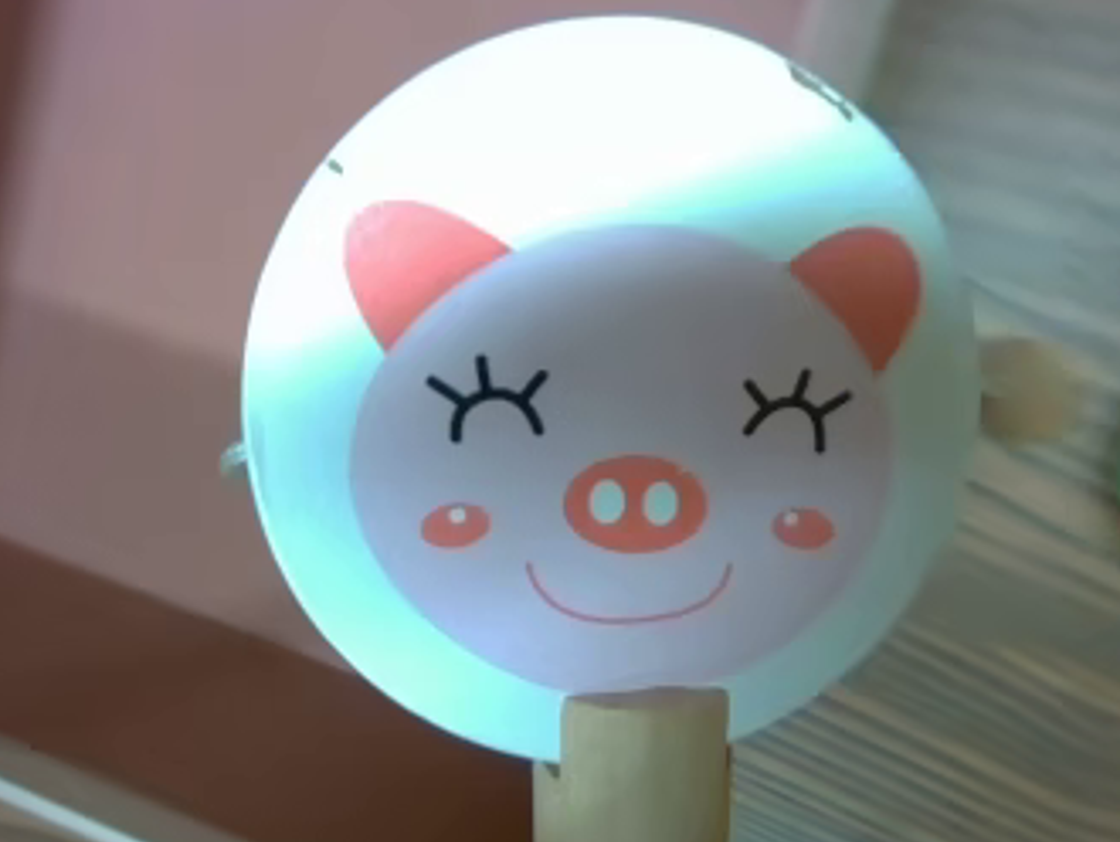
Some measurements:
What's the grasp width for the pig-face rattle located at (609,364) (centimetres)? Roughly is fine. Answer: 5 centimetres.
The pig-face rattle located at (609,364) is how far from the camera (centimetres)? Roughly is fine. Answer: 8 centimetres.
